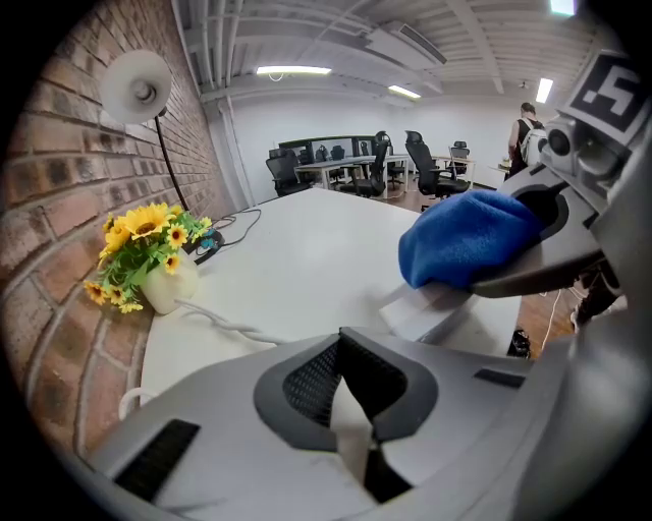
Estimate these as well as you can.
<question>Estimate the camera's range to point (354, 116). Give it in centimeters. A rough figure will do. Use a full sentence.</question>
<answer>Seen from the camera, point (354, 116) lies at a depth of 336 cm.</answer>
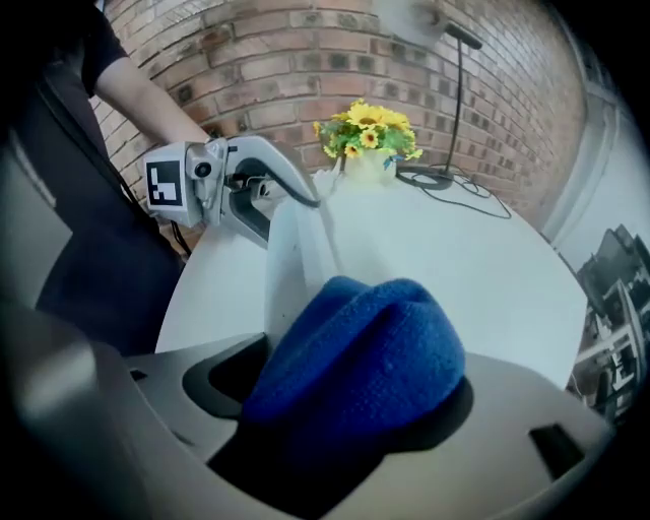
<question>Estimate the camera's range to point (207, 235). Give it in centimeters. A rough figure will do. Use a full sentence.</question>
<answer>Seen from the camera, point (207, 235) lies at a depth of 23 cm.</answer>
